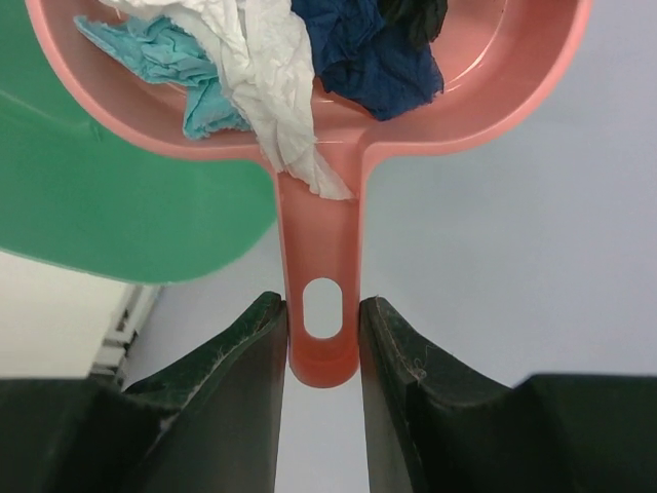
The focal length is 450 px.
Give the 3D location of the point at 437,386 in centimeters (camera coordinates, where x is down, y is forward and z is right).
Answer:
(2.3, 7.2, 1.8)

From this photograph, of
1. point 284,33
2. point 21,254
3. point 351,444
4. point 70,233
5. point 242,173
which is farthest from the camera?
point 351,444

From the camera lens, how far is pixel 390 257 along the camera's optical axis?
0.296 metres

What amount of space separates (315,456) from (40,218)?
0.729 feet

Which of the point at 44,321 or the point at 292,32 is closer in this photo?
the point at 292,32

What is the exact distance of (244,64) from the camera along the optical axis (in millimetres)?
101

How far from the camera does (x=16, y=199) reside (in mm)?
185

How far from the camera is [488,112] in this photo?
0.397 feet

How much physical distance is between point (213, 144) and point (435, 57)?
0.070 m

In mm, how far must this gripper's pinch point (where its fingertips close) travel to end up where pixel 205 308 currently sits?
317

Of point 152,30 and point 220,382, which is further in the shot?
point 152,30

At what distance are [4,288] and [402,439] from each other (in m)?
0.433

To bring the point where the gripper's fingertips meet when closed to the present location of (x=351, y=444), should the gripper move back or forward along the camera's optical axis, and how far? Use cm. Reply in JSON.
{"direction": "forward", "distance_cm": 13.8}

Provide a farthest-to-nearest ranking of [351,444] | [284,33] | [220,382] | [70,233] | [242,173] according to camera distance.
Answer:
[351,444] > [242,173] > [70,233] > [284,33] > [220,382]

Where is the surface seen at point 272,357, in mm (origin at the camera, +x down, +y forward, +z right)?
(25, 100, -12)

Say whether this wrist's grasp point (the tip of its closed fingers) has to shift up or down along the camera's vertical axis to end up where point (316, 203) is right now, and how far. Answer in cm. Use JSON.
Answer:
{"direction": "up", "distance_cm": 3.0}

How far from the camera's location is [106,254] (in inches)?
7.02

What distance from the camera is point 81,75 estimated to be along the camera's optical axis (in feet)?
0.362

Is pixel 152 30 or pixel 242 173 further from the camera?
pixel 242 173

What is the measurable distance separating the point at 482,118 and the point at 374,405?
8.0 cm

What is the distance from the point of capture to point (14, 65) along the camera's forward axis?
331 mm

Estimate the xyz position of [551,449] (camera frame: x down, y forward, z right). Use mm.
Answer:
(14, 30, 15)

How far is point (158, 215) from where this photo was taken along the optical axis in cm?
21.8

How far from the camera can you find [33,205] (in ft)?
0.618

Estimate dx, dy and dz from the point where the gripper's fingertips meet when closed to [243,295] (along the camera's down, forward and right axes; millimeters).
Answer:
(26, 255, -74)

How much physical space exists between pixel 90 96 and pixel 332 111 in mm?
62

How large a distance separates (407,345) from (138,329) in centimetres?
45.3
